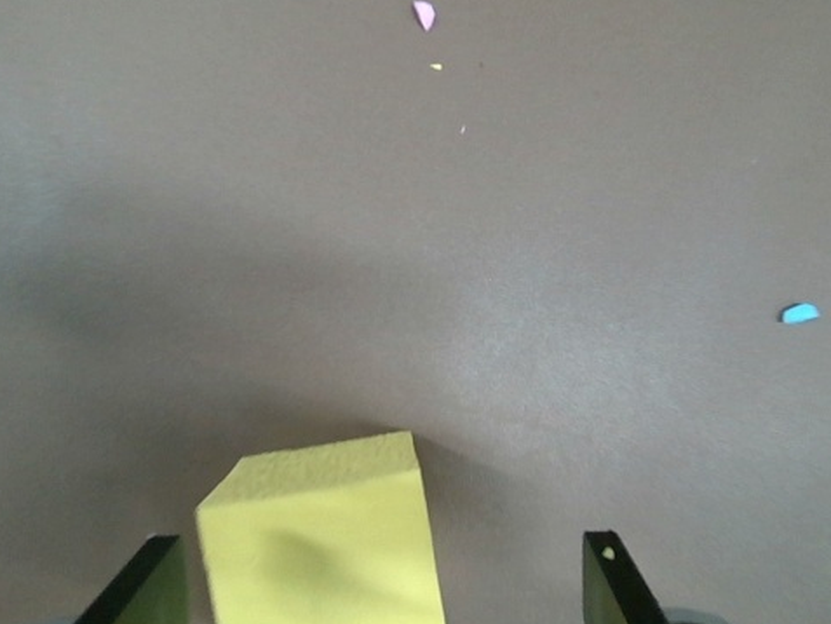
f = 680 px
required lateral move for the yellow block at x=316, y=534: left
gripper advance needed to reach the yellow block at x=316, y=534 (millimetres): 12
